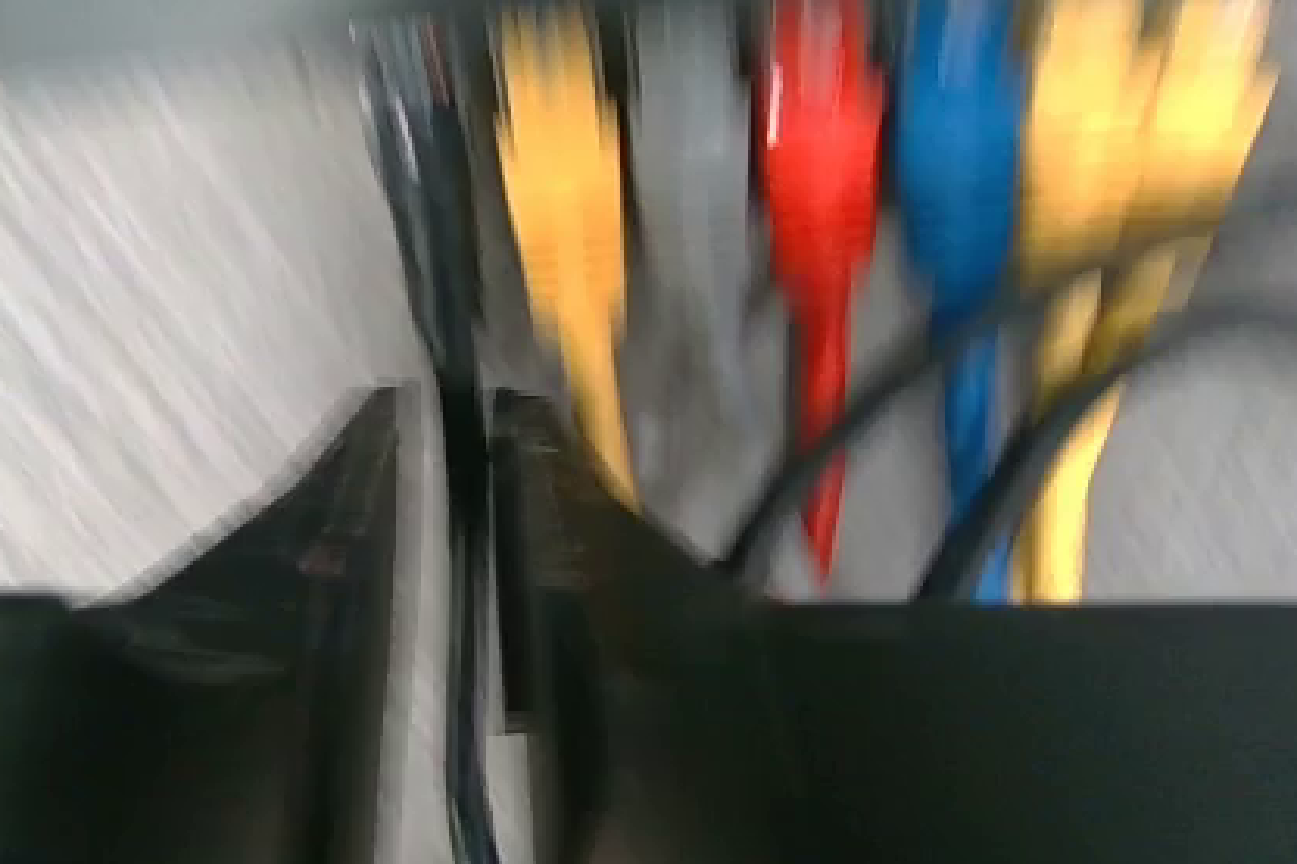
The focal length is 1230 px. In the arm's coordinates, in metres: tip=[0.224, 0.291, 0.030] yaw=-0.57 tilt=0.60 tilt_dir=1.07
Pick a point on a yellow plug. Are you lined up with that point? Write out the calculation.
Yellow plug: pixel (556, 120)
Spot straight below the gripper: (452, 420)
Offset right in the picture ≈ 0.012 m
Offset up in the picture ≈ 0.039 m
Picture right, in the arm's axes = (cos(yaw), sin(yaw)) = (cos(-0.57), sin(-0.57)) = (0.842, -0.540)
Picture up, in the arm's axes = (-sin(yaw), cos(yaw)) = (0.540, 0.842)
Move = offset right × picture right + offset up × picture up = 0.012 × (0.842, -0.540) + 0.039 × (0.540, 0.842) = (0.031, 0.026) m
Goal = tip + move = (0.224, 0.291) + (0.031, 0.026) = (0.255, 0.317) m
Distance to move = √(0.031² + 0.026²) = 0.040 m
Lined up (within 0.02 m)? 0.040 ≥ 0.02, so no
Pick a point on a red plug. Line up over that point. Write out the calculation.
Red plug: pixel (821, 104)
Spot straight below the gripper: (452, 420)
Offset right in the picture ≈ 0.041 m
Offset up in the picture ≈ 0.040 m
Picture right, in the arm's axes = (cos(yaw), sin(yaw)) = (cos(-0.57), sin(-0.57)) = (0.842, -0.540)
Picture up, in the arm's axes = (-sin(yaw), cos(yaw)) = (0.540, 0.842)
Move = offset right × picture right + offset up × picture up = 0.041 × (0.842, -0.540) + 0.040 × (0.540, 0.842) = (0.056, 0.012) m
Goal = tip + move = (0.224, 0.291) + (0.056, 0.012) = (0.280, 0.303) m
Distance to move = √(0.056² + 0.012²) = 0.057 m
Already lined up (within 0.02 m)? 0.057 ≥ 0.02, so no
